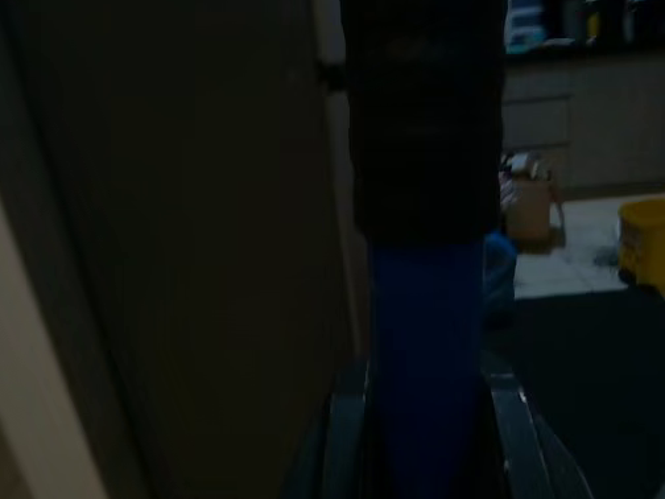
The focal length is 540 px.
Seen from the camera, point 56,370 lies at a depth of 90.1 cm.
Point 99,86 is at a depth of 86.8 cm.
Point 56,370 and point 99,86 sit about 46.2 cm from each other.
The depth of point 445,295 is 7.3 cm.
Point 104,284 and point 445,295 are 97.2 cm apart.
